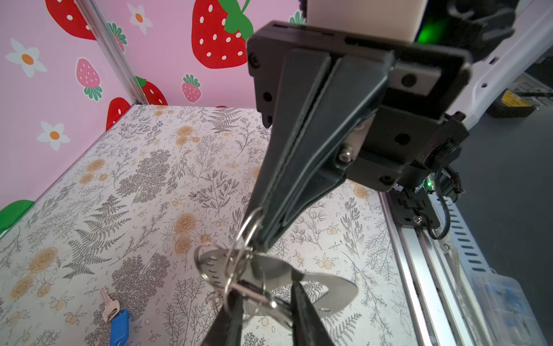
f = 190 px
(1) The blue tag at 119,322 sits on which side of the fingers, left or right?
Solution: left
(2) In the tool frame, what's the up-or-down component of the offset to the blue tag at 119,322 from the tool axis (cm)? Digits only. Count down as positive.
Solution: 19.4
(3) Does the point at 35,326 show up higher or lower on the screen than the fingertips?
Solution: lower
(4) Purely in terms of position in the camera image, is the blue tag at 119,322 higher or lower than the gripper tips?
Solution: lower
